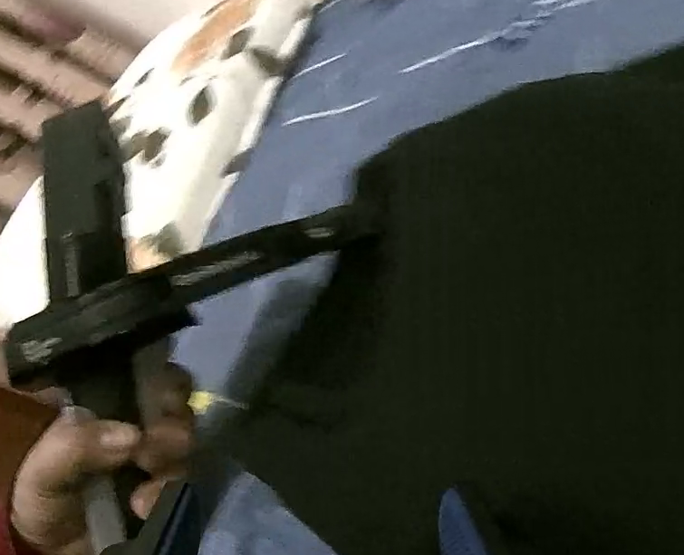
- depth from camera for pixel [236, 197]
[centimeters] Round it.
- Somewhere near 56 centimeters.
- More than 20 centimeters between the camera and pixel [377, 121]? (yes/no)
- Yes.
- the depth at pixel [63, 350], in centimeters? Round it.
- Roughly 19 centimeters.
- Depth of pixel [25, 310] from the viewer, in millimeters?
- I'd say 642 millimeters.
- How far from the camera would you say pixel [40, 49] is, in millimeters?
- Looks like 902 millimeters.
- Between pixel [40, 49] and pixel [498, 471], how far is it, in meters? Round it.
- About 1.10 meters, straight-line.
